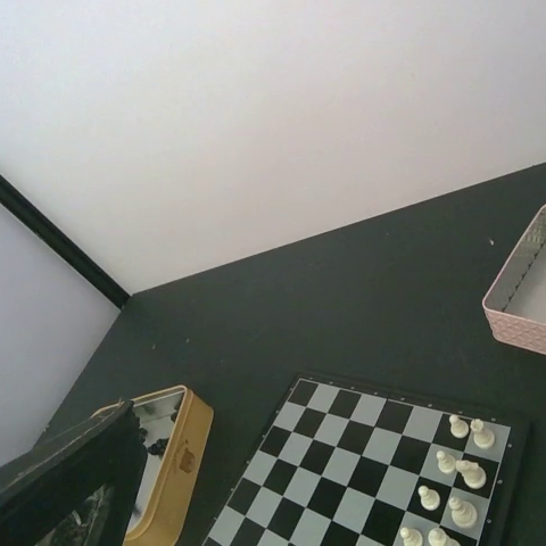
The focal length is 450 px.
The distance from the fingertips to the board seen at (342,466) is 37 cm.
